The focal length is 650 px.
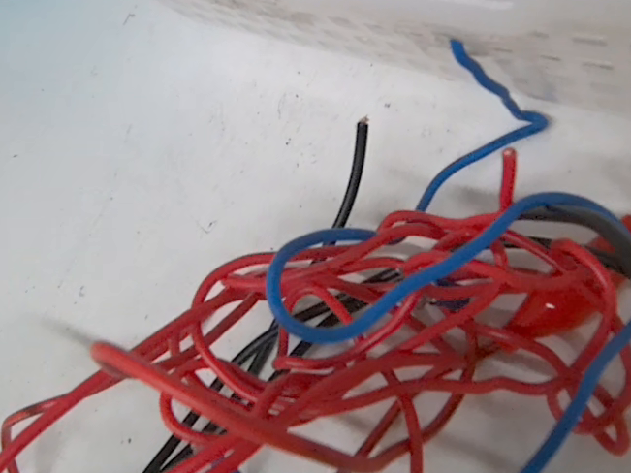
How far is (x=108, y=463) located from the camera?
0.676 ft

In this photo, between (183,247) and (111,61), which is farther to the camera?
(111,61)

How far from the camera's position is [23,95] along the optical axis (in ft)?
0.926

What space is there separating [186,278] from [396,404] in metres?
0.083

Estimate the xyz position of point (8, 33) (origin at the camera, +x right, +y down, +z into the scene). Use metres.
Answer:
(-0.146, -0.091, 0.303)

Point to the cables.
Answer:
(363,333)

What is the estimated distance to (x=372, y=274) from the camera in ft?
0.566

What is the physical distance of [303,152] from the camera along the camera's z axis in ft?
0.700

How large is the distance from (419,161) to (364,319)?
6.8 centimetres

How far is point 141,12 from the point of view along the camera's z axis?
26.9cm

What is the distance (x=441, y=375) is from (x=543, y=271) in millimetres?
35

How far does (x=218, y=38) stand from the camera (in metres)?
0.246

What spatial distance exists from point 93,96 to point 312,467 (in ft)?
0.548

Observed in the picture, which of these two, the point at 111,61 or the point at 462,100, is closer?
the point at 462,100

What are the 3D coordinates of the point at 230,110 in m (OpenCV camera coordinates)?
(-0.030, -0.043, 0.232)

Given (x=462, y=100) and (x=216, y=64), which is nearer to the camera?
(x=462, y=100)

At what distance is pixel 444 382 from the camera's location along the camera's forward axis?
0.158m

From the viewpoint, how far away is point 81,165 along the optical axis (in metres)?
0.253
